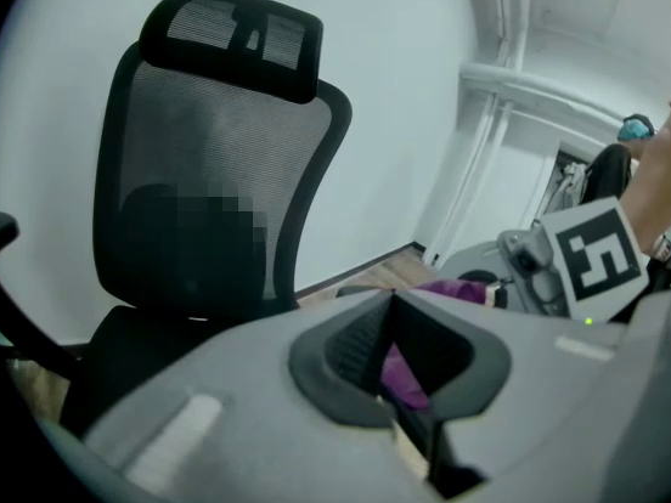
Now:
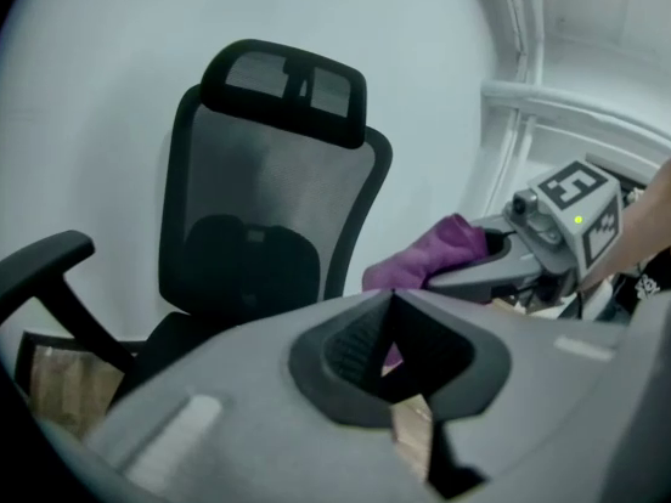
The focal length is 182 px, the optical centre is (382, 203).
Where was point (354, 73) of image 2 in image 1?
[310, 19]
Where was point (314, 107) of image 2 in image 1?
[265, 59]
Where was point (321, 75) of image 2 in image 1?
[275, 23]
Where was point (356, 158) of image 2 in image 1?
[310, 115]
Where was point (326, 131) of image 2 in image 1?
[276, 86]
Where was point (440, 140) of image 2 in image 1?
[414, 119]
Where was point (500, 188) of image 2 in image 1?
[473, 173]
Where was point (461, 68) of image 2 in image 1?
[439, 47]
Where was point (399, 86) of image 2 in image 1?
[372, 59]
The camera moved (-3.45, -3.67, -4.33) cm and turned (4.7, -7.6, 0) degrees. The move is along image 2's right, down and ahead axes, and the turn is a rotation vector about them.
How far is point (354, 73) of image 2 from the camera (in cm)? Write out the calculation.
Same point in image 1: (310, 19)
Lens distortion: too large to triangulate
Depth by eye ~ 30.6 cm
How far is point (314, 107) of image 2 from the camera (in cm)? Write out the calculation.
Same point in image 1: (265, 59)
Lens distortion: too large to triangulate
Depth by eye ~ 31.7 cm
